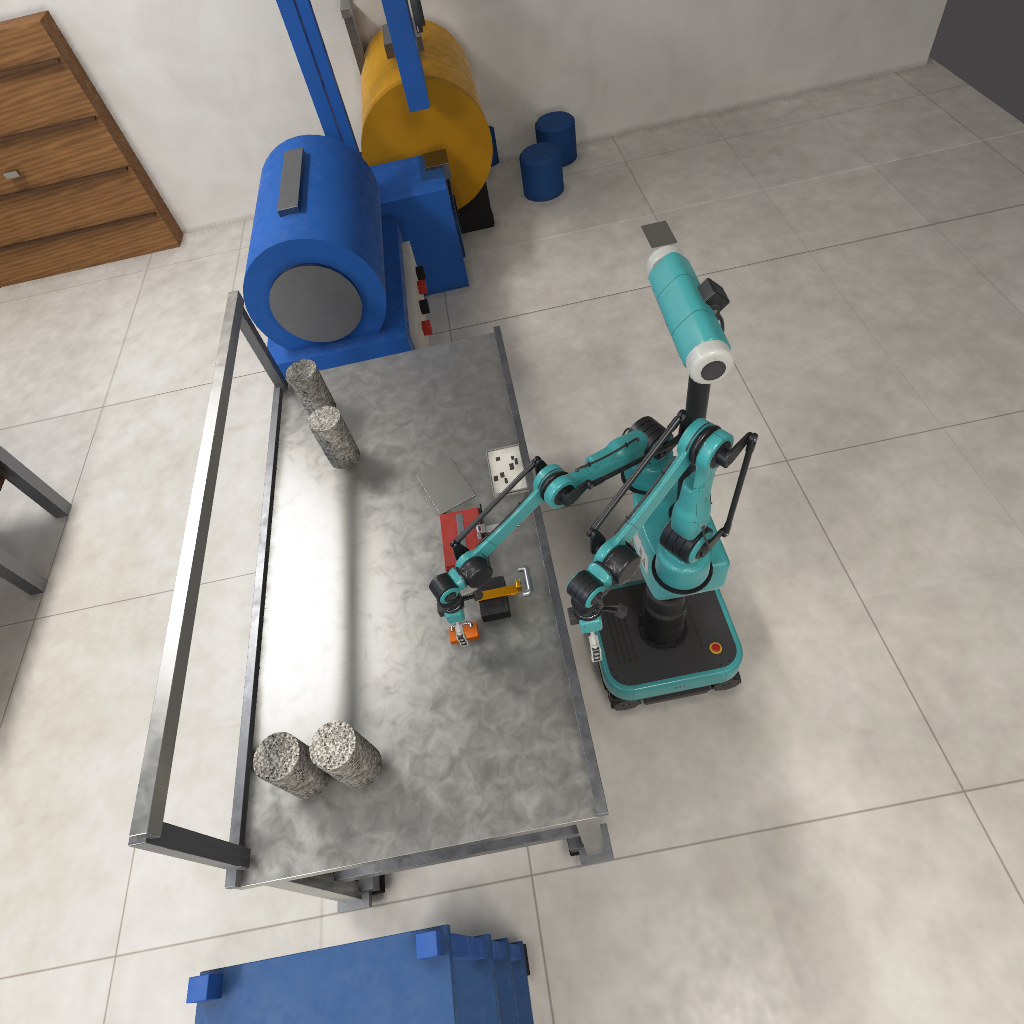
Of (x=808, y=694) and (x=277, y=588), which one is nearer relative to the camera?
(x=277, y=588)

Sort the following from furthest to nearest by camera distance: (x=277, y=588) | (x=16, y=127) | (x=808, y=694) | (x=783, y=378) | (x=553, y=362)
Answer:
(x=16, y=127), (x=553, y=362), (x=783, y=378), (x=808, y=694), (x=277, y=588)

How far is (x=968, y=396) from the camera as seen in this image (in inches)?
131.15

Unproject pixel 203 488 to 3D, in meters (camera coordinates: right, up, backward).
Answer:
(-0.899, 0.068, -1.871)

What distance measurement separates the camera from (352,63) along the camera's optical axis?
4.71 meters

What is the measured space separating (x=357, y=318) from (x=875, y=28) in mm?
4950

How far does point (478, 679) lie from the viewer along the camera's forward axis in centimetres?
193.1

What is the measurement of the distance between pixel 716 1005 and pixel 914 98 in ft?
20.45

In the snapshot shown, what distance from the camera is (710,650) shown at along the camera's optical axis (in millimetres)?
2512

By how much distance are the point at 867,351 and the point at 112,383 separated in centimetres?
484.5

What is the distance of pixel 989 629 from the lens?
2.64 m

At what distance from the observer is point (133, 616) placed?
3.30 meters

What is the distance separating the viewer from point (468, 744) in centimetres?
182.4

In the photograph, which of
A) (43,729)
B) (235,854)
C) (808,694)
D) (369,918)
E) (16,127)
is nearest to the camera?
(235,854)

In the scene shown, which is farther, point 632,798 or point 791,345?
point 791,345

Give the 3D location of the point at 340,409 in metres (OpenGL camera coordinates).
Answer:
(-0.722, 0.431, -2.700)

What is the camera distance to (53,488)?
3.93 metres

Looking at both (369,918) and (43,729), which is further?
(43,729)

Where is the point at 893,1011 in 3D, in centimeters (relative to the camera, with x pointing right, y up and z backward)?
(119.7, -156.7, -201.4)

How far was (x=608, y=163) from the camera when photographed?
5170mm

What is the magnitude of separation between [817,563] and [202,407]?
12.250ft

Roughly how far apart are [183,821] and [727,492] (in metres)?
2.86

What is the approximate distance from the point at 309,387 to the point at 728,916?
2.46m
